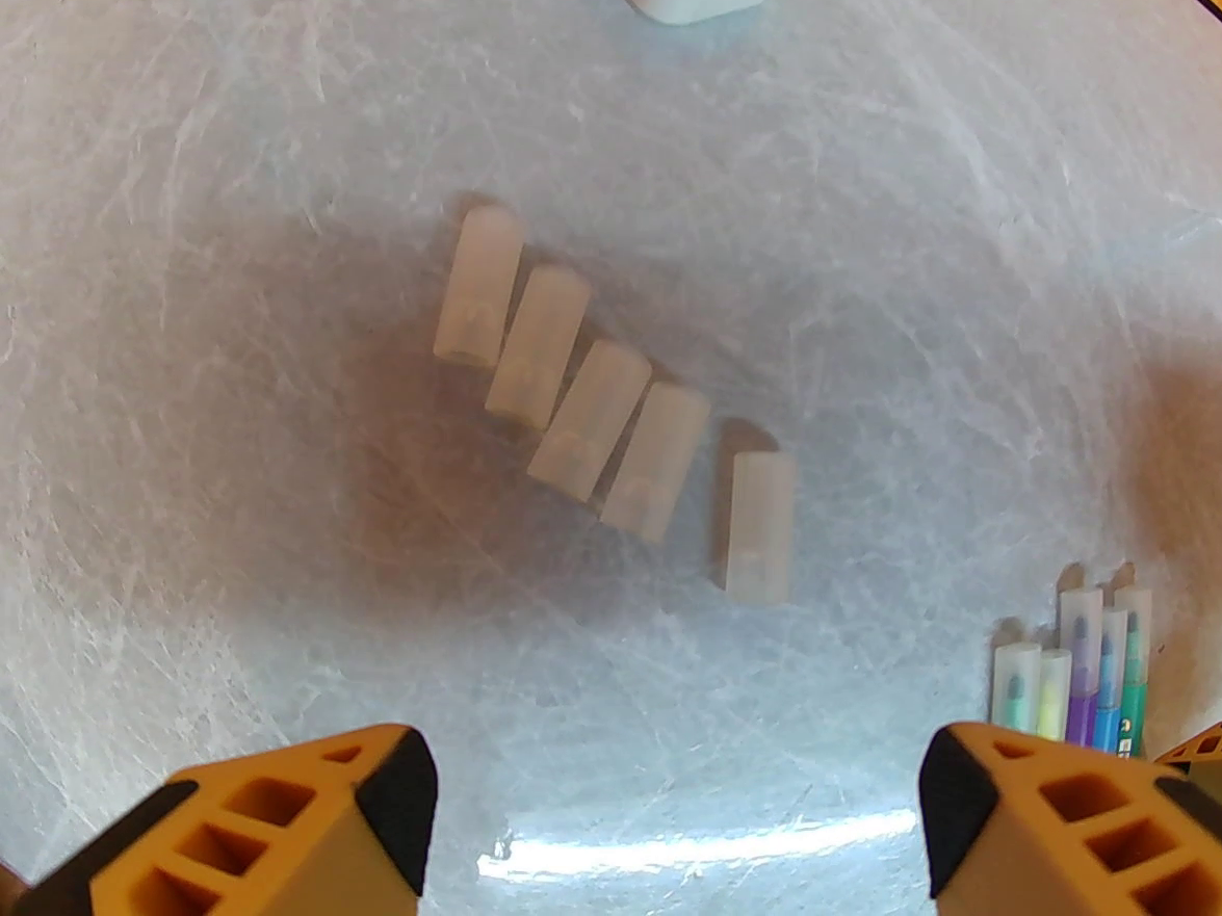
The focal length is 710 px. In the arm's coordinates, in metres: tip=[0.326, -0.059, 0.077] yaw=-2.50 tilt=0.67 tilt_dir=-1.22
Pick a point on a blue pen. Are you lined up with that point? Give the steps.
Blue pen: pixel (1116, 618)
Spot straight below the gripper: (559, 650)
Error right in the image: about 0.187 m
Error up in the image: about -0.010 m (as if seen from straight overhead; perspective puts the point's pixel above the landing spot)
Image right, in the arm's axes = (cos(yaw), sin(yaw)) = (cos(-2.50), sin(-2.50)) = (-0.801, -0.598)
Image up, in the arm's axes = (-sin(yaw), cos(yaw)) = (0.598, -0.801)
Move = error right * image right + error up * image up = 0.187 * (-0.801, -0.598) + (-0.010) * (0.598, -0.801) = (-0.156, -0.104) m
Goal = tip + move = (0.326, -0.059) + (-0.156, -0.104) = (0.170, -0.163) m
Length of the move = sqrt((-0.156)^2 + (-0.104)^2) = 0.187 m
Lined up (within 0.02 m)? 0.187 >= 0.02, so no
